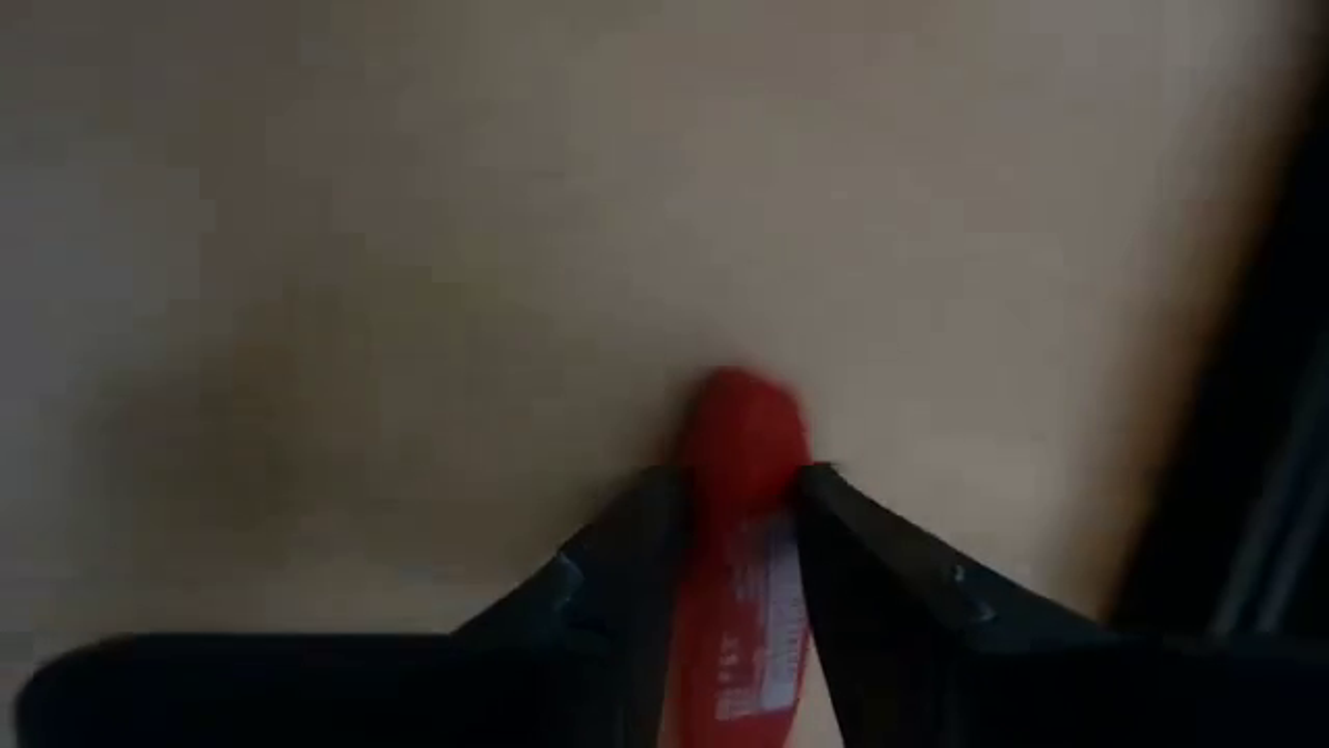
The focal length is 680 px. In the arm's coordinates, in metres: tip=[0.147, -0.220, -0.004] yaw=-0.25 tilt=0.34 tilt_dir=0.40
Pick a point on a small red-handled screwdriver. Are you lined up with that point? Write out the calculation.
Small red-handled screwdriver: at (740, 559)
Going straight down, the gripper lands at: (739, 494)
Gap right in the picture: about -0.002 m
Gap up in the picture: about -0.009 m
Picture right, in the arm's axes = (cos(yaw), sin(yaw)) = (cos(-0.25), sin(-0.25)) = (0.969, -0.247)
Picture up, in the arm's axes = (-sin(yaw), cos(yaw)) = (0.247, 0.969)
Move = gap right * picture right + gap up * picture up = -0.002 * (0.969, -0.247) + (-0.009) * (0.247, 0.969) = (-0.004, -0.008) m
New position = tip + move = (0.147, -0.220) + (-0.004, -0.008) = (0.143, -0.228) m
Distance to move = sqrt((-0.004)^2 + (-0.008)^2) = 0.009 m
Lined up (within 0.02 m)? 0.009 < 0.02, so yes
